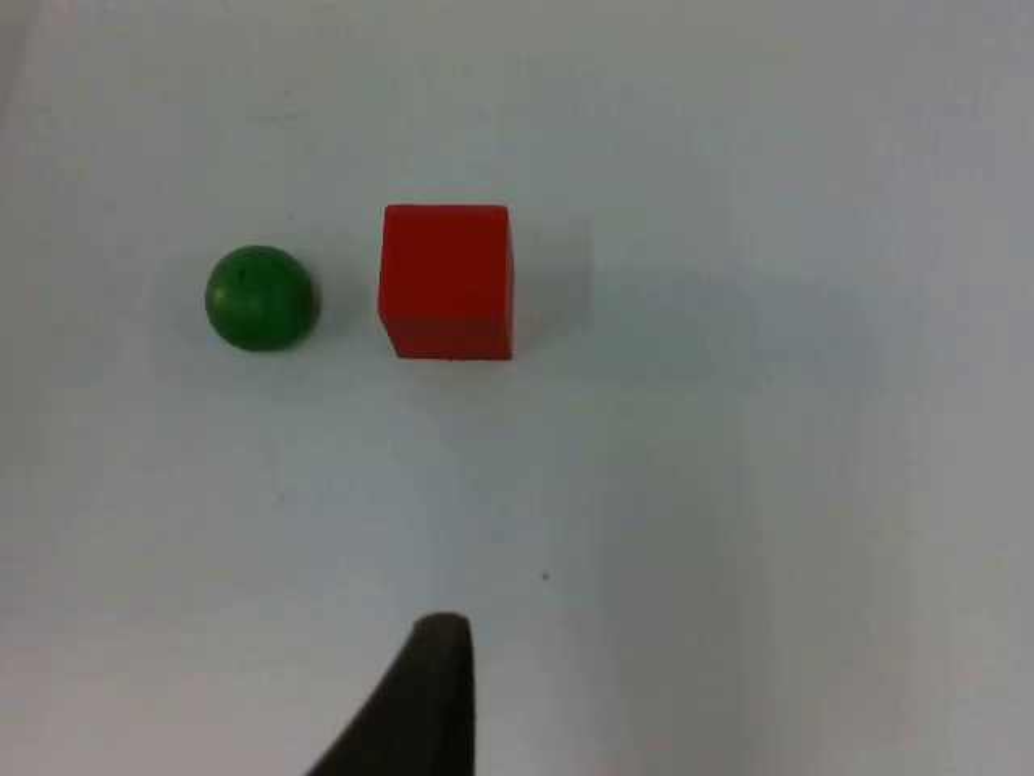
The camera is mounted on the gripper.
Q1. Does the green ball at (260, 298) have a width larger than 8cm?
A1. No

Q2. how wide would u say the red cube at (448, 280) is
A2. About 5.0cm.

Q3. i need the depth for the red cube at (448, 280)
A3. That's 36.8cm.

